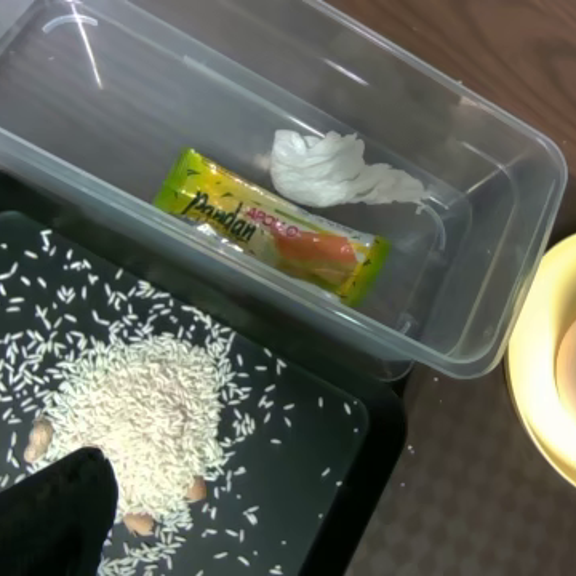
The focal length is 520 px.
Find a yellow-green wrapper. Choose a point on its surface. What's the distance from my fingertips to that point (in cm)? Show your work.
Where the fingertips would meet: at (340, 472), depth ≈ 9.5 cm
Yellow-green wrapper: at (314, 248), depth ≈ 30.9 cm
Forward = object depth - fingertip depth = 30.9 - 9.5 = 21.4 cm
Right of the fingertips ≈ -1.7 cm
Down from the fingertips ≈ -5.8 cm
Total distance = √(forward² + right² + down²) = √(21.4² + (-1.7)² + (-5.8)²) = 22.2 cm
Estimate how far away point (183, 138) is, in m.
0.322
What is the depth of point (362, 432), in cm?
31.4
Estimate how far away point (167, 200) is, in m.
0.300
